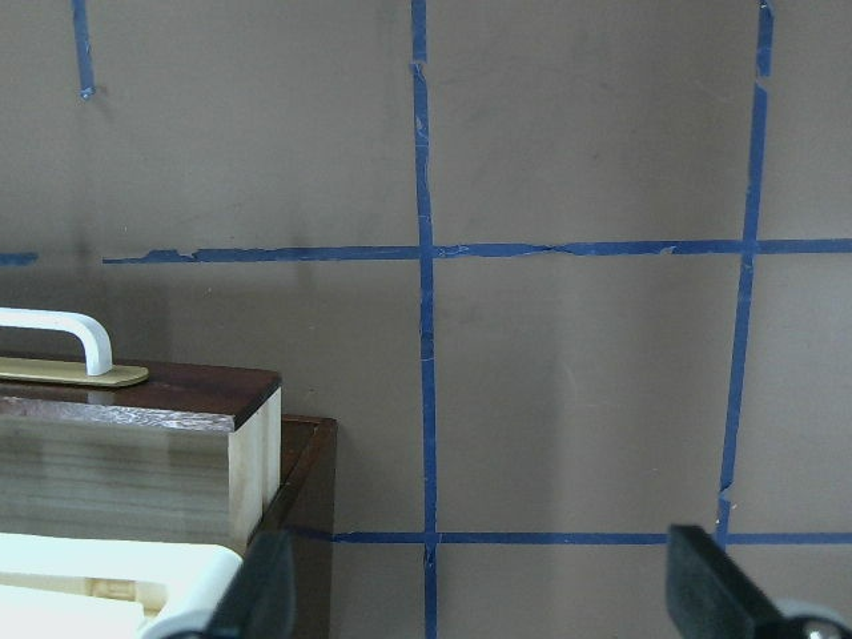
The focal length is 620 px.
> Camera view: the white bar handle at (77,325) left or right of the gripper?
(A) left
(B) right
A
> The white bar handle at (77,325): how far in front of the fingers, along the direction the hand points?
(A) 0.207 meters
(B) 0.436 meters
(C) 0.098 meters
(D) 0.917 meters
A
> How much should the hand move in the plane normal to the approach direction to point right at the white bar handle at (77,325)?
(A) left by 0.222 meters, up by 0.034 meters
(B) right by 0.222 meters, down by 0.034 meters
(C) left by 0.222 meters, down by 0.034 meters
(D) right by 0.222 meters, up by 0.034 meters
A
